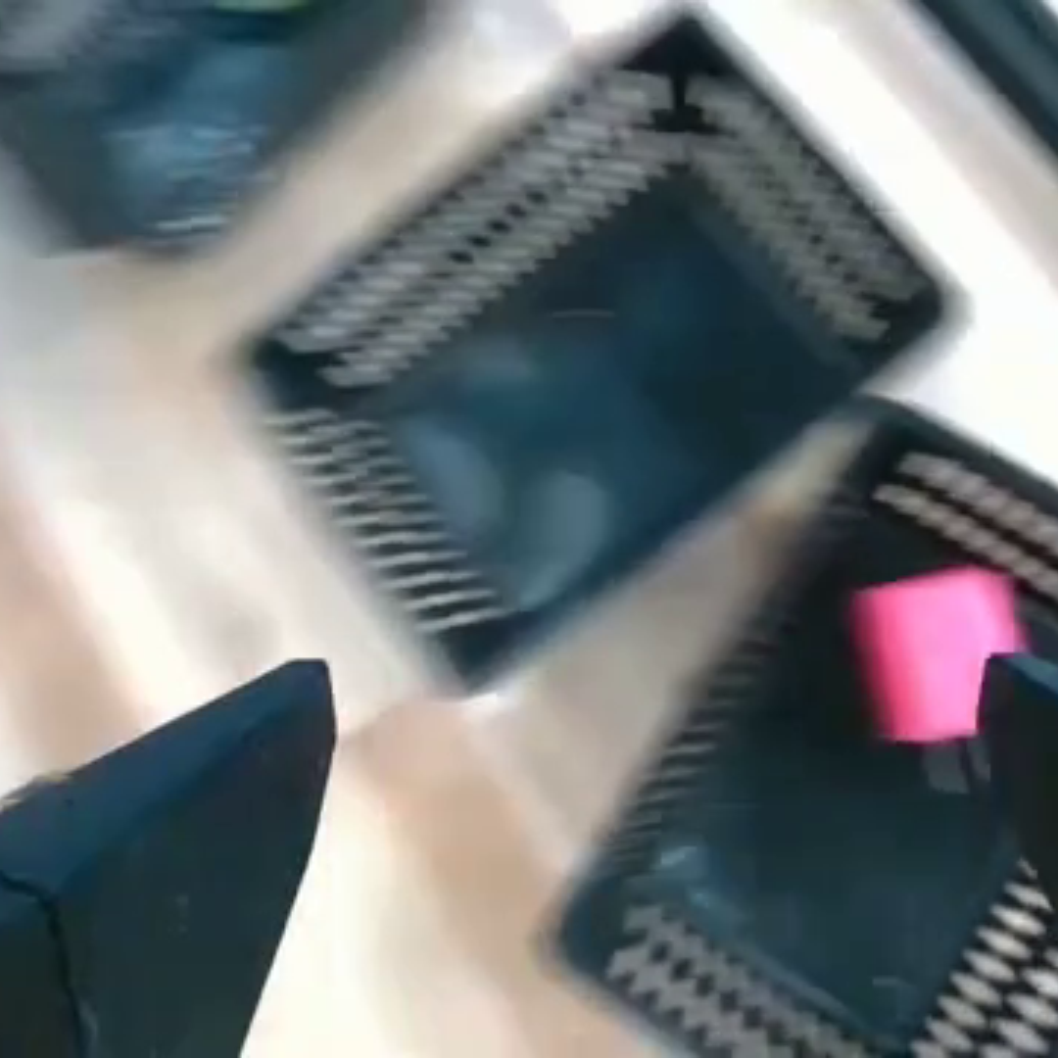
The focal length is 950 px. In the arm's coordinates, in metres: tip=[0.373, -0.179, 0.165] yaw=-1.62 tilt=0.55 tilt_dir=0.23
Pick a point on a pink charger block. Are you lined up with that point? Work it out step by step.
Pink charger block: at (936, 621)
Spot straight below the gripper: (719, 686)
Gap right in the image ≈ 0.053 m
Gap up in the image ≈ 0.016 m
Image right, in the arm's axes = (cos(yaw), sin(yaw)) = (cos(-1.62), sin(-1.62)) = (-0.049, -0.999)
Image up, in the arm's axes = (-sin(yaw), cos(yaw)) = (0.999, -0.049)
Move = gap right × image right + gap up × image up = 0.053 × (-0.049, -0.999) + 0.016 × (0.999, -0.049) = (0.013, -0.054) m
Target = tip + move = (0.373, -0.179) + (0.013, -0.054) = (0.386, -0.233) m
Distance to move = √(0.013² + (-0.054)²) = 0.056 m
Lined up (within 0.02 m)? 0.056 ≥ 0.02, so no
